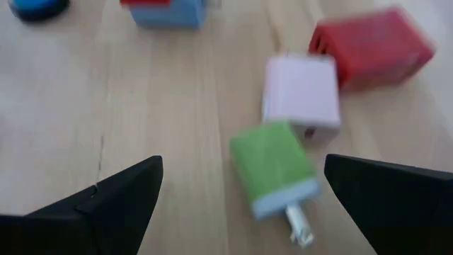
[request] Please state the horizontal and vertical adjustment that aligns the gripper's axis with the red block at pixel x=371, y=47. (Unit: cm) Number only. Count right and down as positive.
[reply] 7.6, -5.3
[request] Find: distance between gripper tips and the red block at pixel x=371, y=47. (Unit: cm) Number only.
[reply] 10.4
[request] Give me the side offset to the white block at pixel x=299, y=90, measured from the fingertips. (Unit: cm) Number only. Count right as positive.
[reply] 2.9
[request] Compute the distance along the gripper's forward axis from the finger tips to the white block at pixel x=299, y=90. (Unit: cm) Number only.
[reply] 2.7
